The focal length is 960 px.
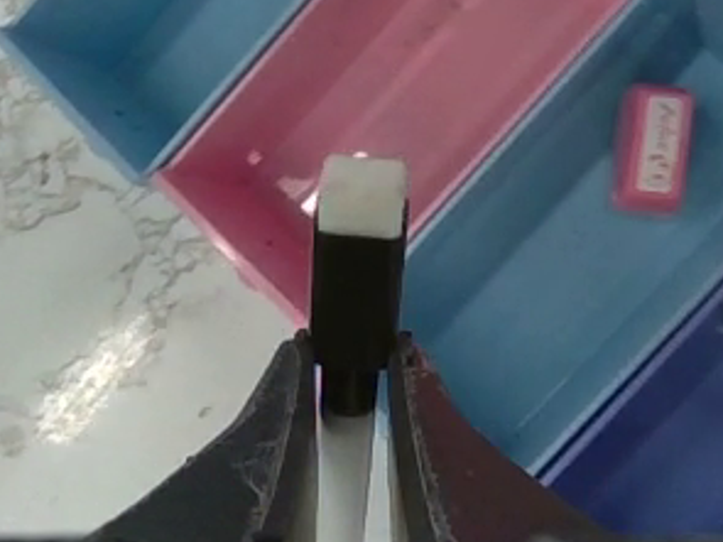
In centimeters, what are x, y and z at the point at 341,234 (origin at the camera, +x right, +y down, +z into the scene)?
(-0.3, -0.5, 13.1)

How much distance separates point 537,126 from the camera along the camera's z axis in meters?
0.310

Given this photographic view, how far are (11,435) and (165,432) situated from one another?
6.8 cm

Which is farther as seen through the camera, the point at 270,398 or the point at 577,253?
the point at 577,253

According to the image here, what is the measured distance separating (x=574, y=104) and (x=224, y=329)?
15.9 centimetres

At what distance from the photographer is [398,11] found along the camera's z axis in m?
0.358

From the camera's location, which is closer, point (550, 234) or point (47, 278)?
point (550, 234)

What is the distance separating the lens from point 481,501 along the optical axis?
0.086 metres

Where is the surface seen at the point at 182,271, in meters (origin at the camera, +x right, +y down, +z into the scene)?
(-0.071, 0.000, 0.382)

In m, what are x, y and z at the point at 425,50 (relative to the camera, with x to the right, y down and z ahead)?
(0.024, -0.083, 0.358)

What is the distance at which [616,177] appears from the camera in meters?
0.314

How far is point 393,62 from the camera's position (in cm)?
36.0

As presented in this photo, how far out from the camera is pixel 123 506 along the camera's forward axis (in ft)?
1.275

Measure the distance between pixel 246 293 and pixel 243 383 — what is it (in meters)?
0.035

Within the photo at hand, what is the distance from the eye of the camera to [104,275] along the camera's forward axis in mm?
388

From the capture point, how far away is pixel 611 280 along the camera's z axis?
347mm

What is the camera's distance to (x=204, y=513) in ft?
0.275

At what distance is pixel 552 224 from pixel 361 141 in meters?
0.078

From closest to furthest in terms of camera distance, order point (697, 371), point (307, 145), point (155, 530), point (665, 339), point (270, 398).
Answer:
1. point (155, 530)
2. point (270, 398)
3. point (665, 339)
4. point (697, 371)
5. point (307, 145)

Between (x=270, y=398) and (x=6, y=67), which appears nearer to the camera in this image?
(x=270, y=398)

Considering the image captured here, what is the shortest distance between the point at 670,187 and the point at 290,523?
236 millimetres

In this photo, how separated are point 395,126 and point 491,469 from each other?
27.6 cm

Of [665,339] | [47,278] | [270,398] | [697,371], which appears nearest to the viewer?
[270,398]
